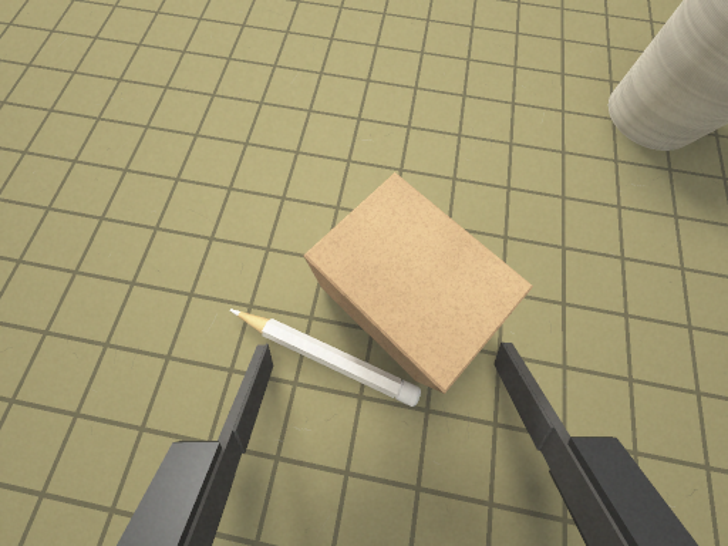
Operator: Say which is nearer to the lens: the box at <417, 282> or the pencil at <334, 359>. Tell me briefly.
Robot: Should be the box.
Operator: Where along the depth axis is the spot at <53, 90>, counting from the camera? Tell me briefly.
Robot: The camera is 171 mm from the spot at <53, 90>.
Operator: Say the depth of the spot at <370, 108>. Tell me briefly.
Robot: Roughly 170 mm.
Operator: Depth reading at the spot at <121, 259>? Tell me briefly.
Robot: Its depth is about 142 mm.
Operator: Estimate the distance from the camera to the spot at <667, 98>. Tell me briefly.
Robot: I'd say 141 mm.
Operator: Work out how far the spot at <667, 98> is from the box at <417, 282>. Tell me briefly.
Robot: It's about 166 mm.
